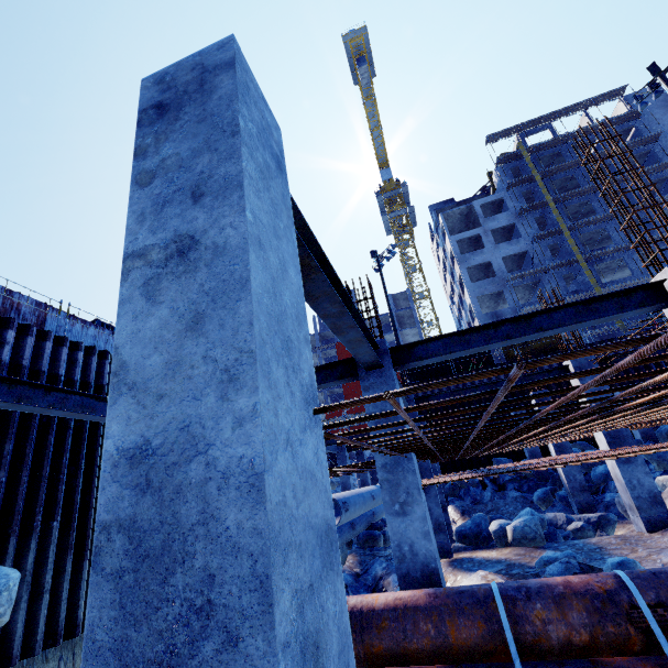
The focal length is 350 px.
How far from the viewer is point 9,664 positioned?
186 inches

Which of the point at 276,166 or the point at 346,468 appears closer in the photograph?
the point at 276,166

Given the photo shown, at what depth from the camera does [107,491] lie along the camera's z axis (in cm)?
115

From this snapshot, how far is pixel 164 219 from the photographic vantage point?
1.53 meters

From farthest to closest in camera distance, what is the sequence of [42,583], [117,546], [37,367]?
[37,367] > [42,583] > [117,546]

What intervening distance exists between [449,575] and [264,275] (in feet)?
30.6

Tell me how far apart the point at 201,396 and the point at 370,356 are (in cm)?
446

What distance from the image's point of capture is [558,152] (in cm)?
4316

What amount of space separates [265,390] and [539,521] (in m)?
11.7

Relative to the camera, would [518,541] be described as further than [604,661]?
Yes

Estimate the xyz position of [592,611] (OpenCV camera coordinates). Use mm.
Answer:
(2547, 2734, 3507)

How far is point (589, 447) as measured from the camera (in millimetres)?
18573

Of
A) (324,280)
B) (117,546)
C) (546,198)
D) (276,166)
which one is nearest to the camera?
(117,546)

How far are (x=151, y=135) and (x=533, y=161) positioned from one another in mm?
53427

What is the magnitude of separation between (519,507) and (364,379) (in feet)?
43.6

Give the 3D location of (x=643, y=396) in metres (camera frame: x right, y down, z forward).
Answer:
(2.71, 0.55, 3.12)

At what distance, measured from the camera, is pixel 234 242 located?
1358 millimetres

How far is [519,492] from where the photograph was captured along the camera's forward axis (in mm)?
16914

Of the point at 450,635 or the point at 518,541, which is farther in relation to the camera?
the point at 518,541

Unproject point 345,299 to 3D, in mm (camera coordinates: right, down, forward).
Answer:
(136, -433, 4462)

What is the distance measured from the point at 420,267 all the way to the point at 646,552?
53288mm

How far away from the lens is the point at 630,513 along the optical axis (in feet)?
28.8

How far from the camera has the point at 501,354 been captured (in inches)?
1440
